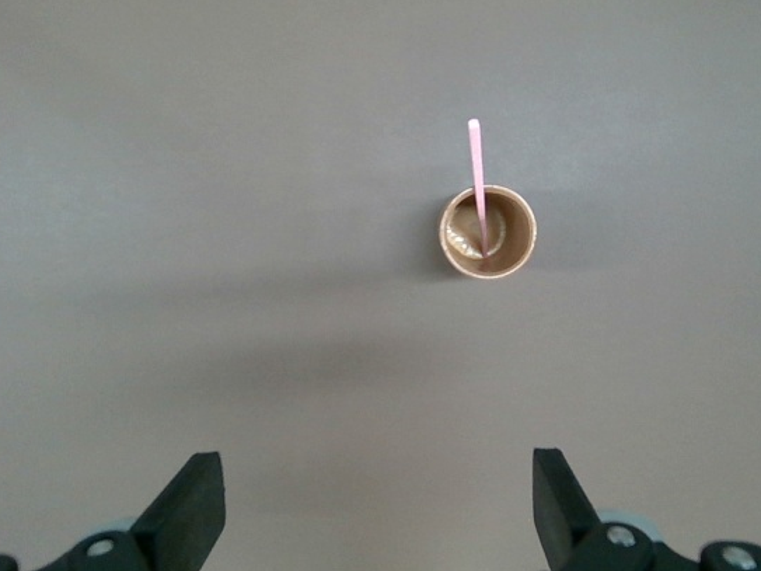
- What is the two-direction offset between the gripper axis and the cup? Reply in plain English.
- 113 millimetres to the right and 47 millimetres up should do it.
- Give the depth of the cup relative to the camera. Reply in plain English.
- The cup sits about 529 millimetres away.
